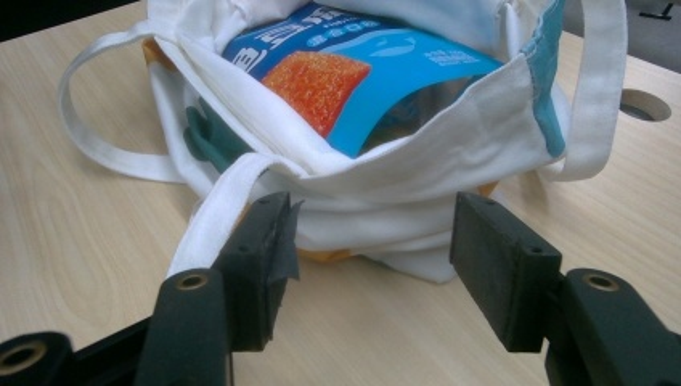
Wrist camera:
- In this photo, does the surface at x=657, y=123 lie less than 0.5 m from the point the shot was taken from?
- yep
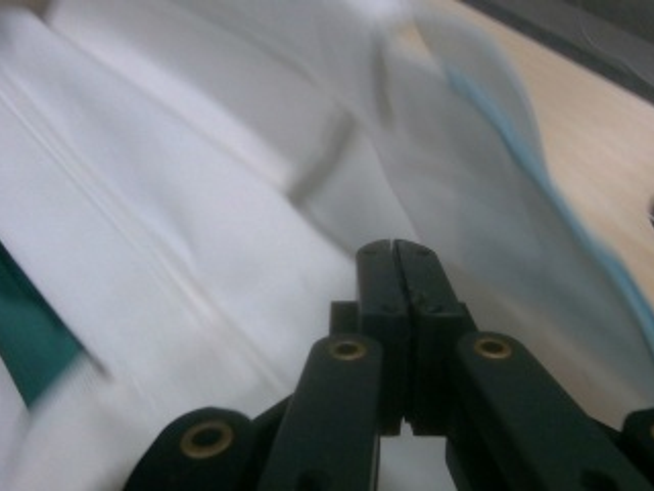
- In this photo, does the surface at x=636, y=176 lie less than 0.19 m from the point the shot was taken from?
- nope
